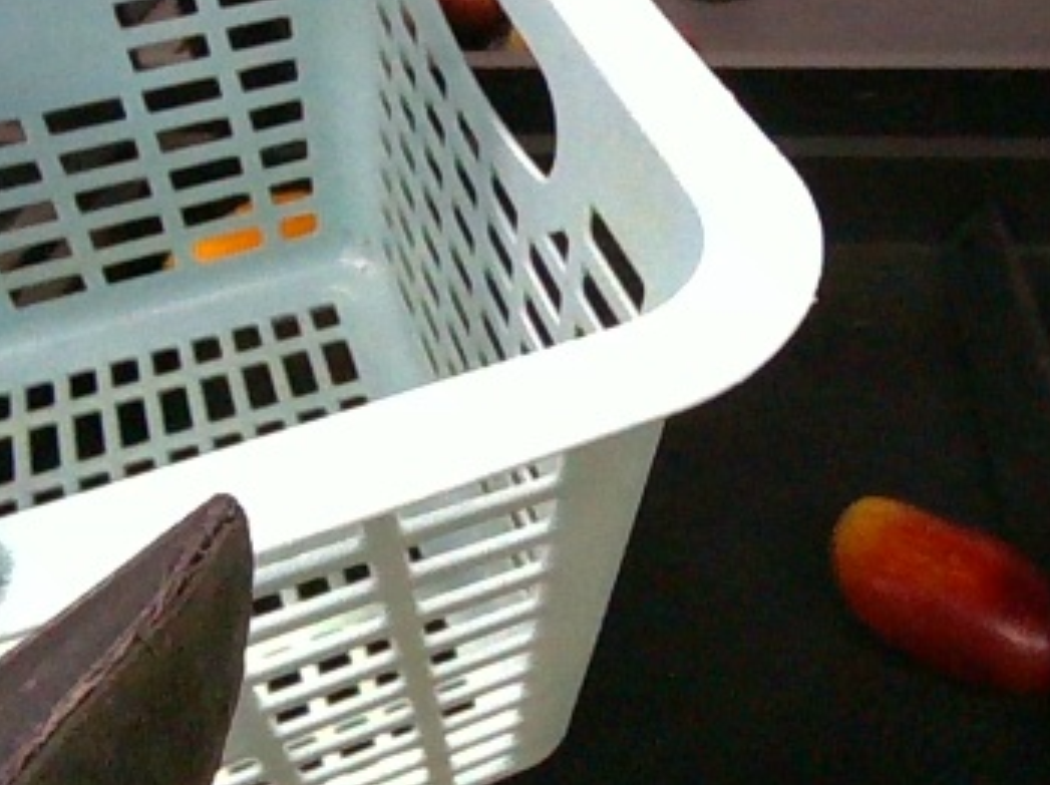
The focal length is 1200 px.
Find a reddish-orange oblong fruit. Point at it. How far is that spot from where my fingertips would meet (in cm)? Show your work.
Where the fingertips would meet: pixel (739, 548), depth ≈ 10.0 cm
Reddish-orange oblong fruit: pixel (952, 591), depth ≈ 54.7 cm
Forward = object depth - fingertip depth = 54.7 - 10.0 = 44.7 cm
Right of the fingertips ≈ 13.3 cm
Down from the fingertips ≈ 12.0 cm
Distance = sqrt(forward^2 + right^2 + down^2) = sqrt(44.7^2 + 13.3^2 + 12.0^2) = 48.2 cm
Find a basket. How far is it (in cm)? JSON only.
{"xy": [588, 236], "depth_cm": 23.8}
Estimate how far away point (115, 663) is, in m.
0.078
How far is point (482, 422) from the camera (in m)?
0.156
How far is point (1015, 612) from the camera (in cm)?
53.8
